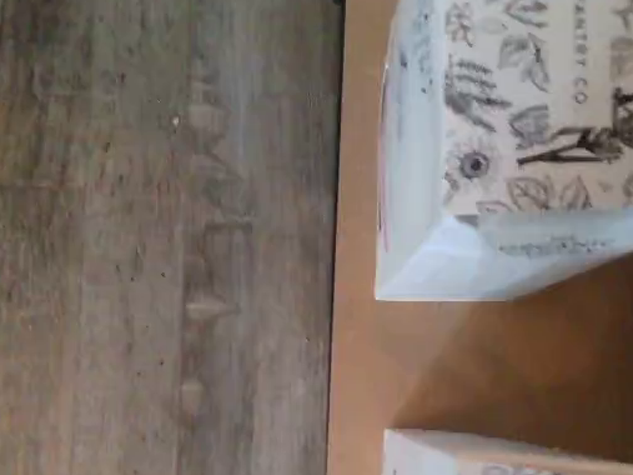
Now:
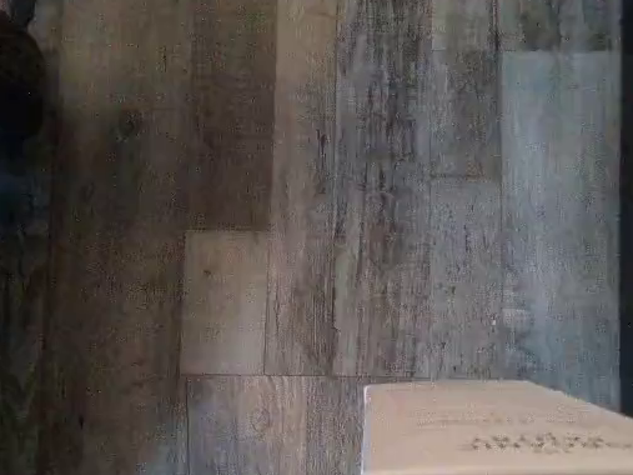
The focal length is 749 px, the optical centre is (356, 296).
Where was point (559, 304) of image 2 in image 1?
[260, 101]
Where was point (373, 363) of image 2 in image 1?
[10, 169]
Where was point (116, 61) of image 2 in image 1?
out of view
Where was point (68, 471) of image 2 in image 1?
out of view
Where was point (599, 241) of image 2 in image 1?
[312, 25]
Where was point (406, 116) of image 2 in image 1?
out of view
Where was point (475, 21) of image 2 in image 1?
out of view
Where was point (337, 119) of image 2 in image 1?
out of view
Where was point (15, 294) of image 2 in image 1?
out of view
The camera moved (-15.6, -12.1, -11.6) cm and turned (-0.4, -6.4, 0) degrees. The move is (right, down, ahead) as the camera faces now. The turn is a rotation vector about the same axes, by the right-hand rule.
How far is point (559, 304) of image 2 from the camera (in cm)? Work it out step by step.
In image 1: (260, 101)
Lens distortion: small
Corrected for the turn = (260, 101) rotated by (0.4, 6.4, 0) degrees = (344, 97)
Shift in x = 344 - 559 = -215 px
Pixels from centre = 344 - 356 = -12 px
Depth = (focal length * move right - pixels from centre * move ahead) / shift = (749 * (-15.6) - (-12) * (-11.6)) / (-215) = (-11684.4 - 139.2) / (-215) = -11823.6 / (-215) = 55.0 cm
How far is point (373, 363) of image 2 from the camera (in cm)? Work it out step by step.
In image 1: (10, 169)
Lens distortion: small
Corrected for the turn = (10, 169) rotated by (0.4, 6.4, 0) degrees = (107, 169)
Shift in x = 107 - 373 = -266 px
Pixels from centre = 107 - 356 = -249 px
Depth = (focal length * move right - pixels from centre * move ahead) / shift = (749 * (-15.6) - (-249) * (-11.6)) / (-266) = (-11684.4 - 2888.4) / (-266) = -14572.8 / (-266) = 54.8 cm
